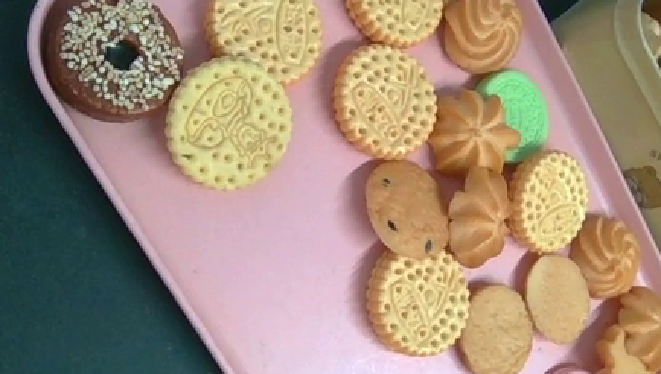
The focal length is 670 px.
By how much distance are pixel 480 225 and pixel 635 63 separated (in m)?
0.110

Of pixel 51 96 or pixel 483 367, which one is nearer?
pixel 51 96

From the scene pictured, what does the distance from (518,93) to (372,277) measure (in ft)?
0.376

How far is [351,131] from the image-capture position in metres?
0.265

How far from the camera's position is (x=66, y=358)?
0.218 metres

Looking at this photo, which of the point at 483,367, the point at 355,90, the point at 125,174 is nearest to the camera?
the point at 125,174

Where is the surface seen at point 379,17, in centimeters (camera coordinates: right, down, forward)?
(2.0, -7.0, 27.5)

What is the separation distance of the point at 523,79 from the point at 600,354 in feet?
0.451

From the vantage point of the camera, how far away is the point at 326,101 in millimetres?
272

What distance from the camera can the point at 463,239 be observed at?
0.279 m

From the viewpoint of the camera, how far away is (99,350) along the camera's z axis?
0.224m

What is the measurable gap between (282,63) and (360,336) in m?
0.113

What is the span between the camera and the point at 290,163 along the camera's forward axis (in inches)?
10.26

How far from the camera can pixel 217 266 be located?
0.243m

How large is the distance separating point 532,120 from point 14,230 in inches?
8.91

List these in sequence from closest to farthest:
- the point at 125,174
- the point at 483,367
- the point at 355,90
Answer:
the point at 125,174
the point at 355,90
the point at 483,367

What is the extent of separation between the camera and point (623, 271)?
32.7cm

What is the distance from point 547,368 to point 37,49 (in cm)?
25.9

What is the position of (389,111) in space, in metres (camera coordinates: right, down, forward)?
(0.024, -0.031, 0.272)

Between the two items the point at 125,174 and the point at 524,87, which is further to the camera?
the point at 524,87

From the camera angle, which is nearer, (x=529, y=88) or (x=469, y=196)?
(x=469, y=196)

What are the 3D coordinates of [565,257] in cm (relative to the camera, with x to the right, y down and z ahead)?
(11.2, 3.4, 31.9)

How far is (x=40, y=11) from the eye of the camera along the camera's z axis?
8.36 inches
